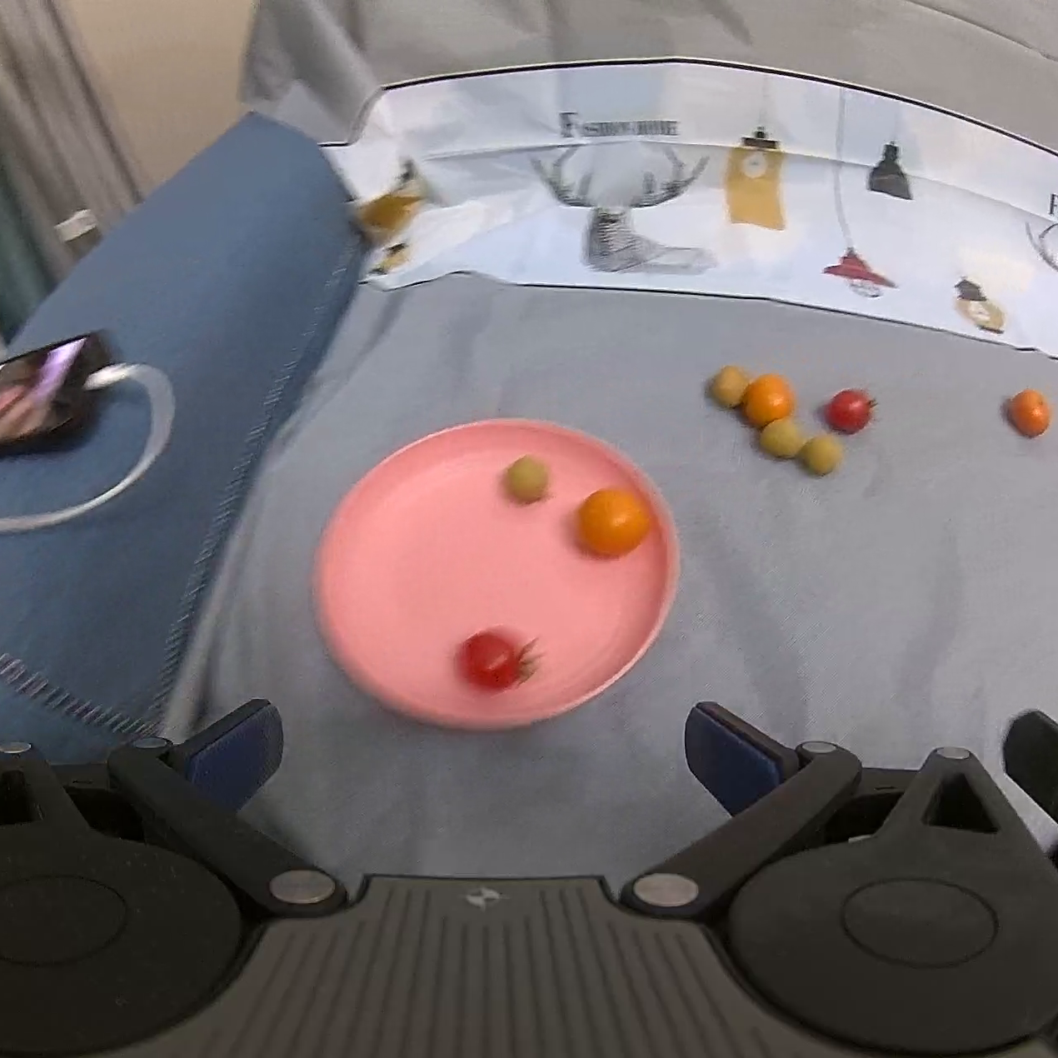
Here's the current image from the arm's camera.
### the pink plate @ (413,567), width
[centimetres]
20.6 centimetres

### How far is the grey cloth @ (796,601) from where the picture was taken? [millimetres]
332 millimetres

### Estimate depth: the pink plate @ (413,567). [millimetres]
371 millimetres

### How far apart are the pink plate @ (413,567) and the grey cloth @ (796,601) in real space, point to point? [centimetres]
23.0 centimetres

